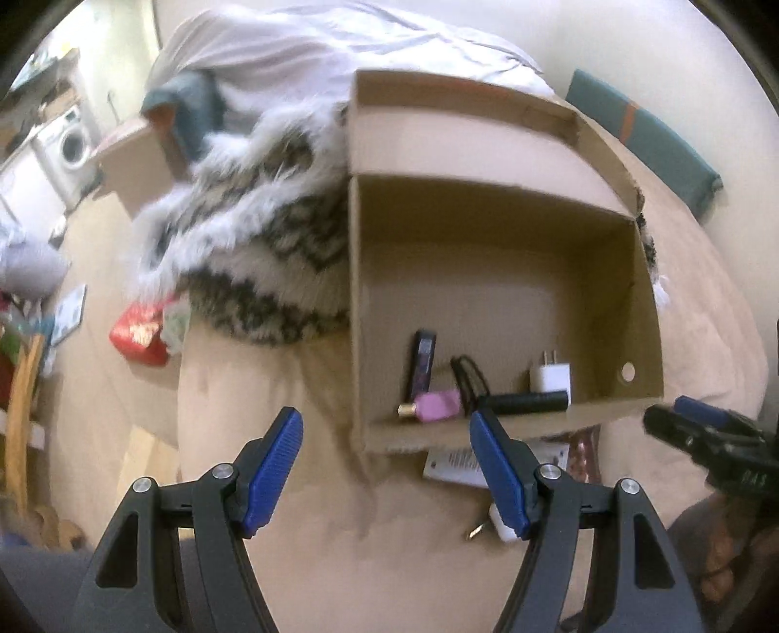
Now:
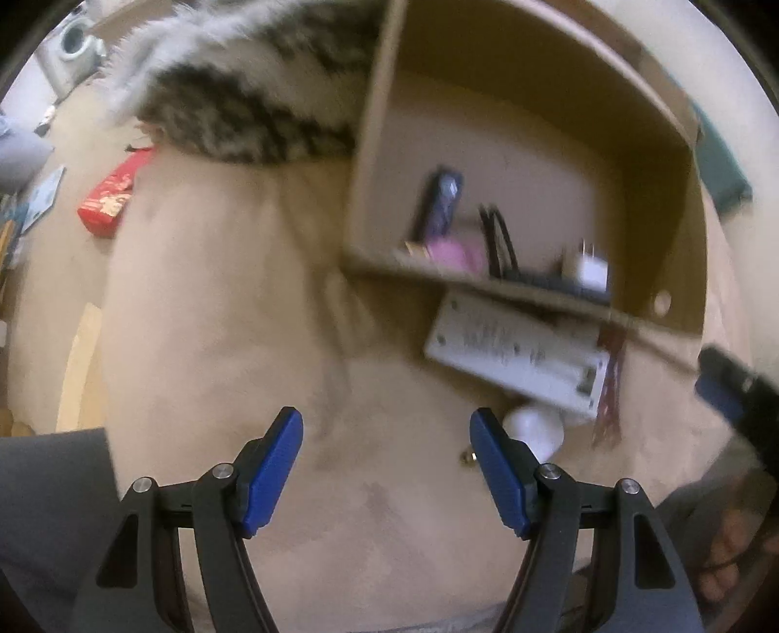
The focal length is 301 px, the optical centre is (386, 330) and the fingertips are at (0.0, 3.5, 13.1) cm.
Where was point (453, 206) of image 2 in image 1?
[431, 361]
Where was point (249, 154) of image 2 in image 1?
[273, 338]
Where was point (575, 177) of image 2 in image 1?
[533, 290]
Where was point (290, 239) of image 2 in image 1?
[317, 406]
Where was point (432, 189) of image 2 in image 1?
[413, 351]
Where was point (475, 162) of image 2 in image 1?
[445, 310]
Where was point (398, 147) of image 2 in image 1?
[383, 320]
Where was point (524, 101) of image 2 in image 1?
[478, 238]
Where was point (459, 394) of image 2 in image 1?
[454, 496]
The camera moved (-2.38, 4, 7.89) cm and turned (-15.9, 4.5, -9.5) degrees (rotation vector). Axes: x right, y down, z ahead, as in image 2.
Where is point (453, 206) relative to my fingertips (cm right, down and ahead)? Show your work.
Match in image 1: (431, 361)
Lens distortion: too large to triangulate
Depth ≈ 18.1 cm
Right of the camera ≈ 4.3 cm
Down from the camera ≈ -8.1 cm
Offset = (right, down, depth) − fingertips = (4.3, -8.1, 18.1) − (0.0, 3.5, 13.1) = (4.3, -11.6, 5.0) cm
Between the fingers? no
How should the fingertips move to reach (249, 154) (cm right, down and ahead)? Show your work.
Match in image 1: (273, 338)
Lens distortion: too large to triangulate
Depth ≈ 17.1 cm
Right of the camera ≈ -9.7 cm
Down from the camera ≈ -12.6 cm
Offset = (right, down, depth) − fingertips = (-9.7, -12.6, 17.1) − (0.0, 3.5, 13.1) = (-9.7, -16.1, 4.0) cm
Between the fingers? no
